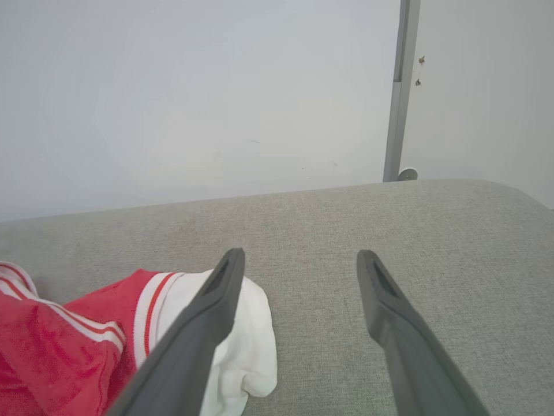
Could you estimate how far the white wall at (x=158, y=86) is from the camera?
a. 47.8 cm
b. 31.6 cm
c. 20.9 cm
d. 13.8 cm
a.
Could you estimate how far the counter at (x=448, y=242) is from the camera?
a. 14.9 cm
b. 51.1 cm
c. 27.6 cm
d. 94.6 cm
c.
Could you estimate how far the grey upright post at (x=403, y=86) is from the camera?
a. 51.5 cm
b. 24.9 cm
a.
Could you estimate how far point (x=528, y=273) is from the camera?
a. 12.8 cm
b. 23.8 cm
b.
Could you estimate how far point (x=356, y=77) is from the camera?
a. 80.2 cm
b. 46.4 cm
b.
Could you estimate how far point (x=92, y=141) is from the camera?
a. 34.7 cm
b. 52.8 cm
b.
